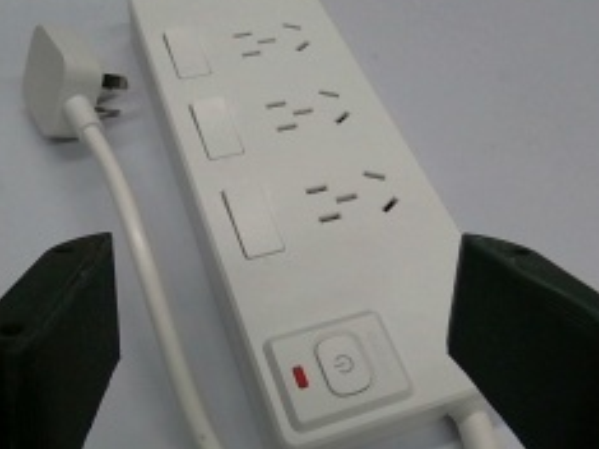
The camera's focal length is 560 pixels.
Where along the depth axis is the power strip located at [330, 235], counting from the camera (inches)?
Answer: ~7.5 in
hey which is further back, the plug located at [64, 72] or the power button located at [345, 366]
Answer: The plug
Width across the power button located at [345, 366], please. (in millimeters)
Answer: ~13 mm
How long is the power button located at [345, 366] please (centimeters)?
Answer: ~1.9 cm
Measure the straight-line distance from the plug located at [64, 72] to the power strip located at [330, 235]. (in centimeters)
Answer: ~11.7 cm
